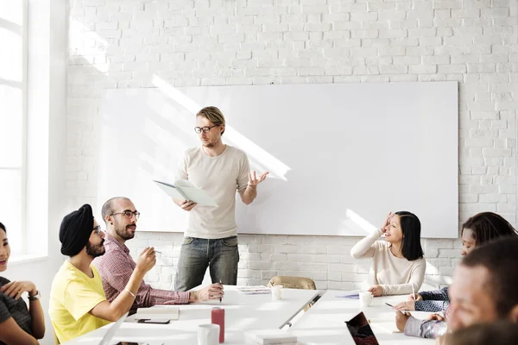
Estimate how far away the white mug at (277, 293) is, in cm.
348.6
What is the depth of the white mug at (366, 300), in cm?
330.5
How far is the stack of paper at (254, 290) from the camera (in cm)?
376.4
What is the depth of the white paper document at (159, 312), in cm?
295.3
